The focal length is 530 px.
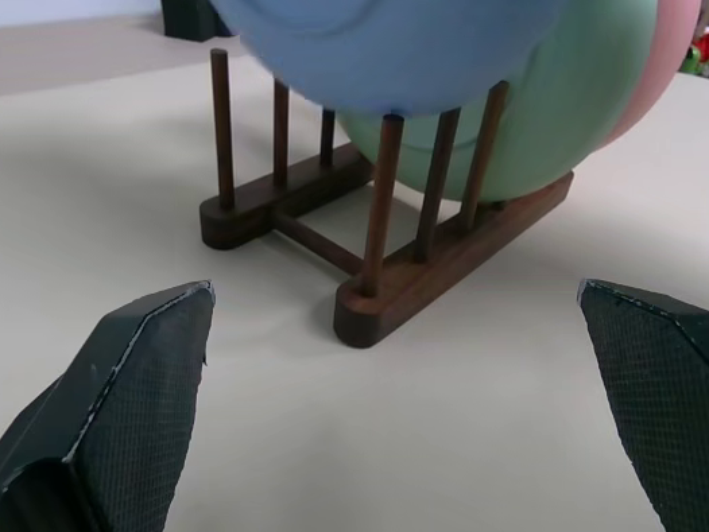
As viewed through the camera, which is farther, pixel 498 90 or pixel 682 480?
pixel 498 90

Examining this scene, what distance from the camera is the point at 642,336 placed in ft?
0.27

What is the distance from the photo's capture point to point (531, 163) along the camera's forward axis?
0.823ft

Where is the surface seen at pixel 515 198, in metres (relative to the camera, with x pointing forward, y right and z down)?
(0.306, 0.092, -0.039)

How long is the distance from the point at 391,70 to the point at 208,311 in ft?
0.36

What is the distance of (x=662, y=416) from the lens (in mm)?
78

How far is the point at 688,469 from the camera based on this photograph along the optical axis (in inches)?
2.83

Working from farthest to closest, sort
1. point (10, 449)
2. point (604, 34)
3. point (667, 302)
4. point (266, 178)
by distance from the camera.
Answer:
point (266, 178)
point (604, 34)
point (667, 302)
point (10, 449)

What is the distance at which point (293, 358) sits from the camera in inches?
8.50

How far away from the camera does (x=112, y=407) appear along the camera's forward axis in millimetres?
63

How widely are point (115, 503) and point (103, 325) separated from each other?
0.94 inches

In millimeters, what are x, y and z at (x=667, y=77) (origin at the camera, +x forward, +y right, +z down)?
(272, 162, -98)

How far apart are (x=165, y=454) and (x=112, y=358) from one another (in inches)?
0.78

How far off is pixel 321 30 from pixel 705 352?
15.2 cm

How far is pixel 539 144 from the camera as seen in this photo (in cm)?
24.1

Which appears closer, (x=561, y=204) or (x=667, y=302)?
(x=667, y=302)

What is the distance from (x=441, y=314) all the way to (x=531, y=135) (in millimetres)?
91

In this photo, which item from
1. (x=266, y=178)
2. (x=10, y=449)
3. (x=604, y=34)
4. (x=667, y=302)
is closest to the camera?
(x=10, y=449)

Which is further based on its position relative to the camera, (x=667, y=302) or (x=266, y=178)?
(x=266, y=178)

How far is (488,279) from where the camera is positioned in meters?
0.28

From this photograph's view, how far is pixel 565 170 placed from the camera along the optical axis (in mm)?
258

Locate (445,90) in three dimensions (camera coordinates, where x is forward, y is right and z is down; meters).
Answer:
(0.180, 0.031, -0.060)

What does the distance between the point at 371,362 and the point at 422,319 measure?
0.126ft
